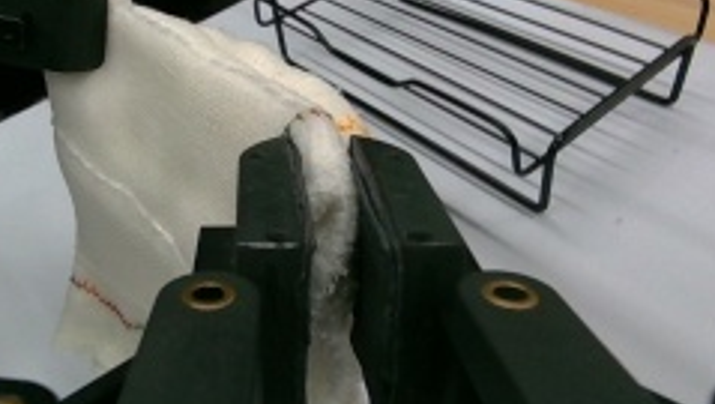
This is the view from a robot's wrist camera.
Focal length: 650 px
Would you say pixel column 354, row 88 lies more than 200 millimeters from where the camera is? Yes
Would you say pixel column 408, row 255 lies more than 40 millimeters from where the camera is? Yes
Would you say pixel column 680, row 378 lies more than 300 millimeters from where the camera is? No
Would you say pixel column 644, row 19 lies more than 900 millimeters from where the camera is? No
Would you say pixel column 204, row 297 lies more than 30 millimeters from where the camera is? Yes
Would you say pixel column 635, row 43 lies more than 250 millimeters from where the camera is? Yes
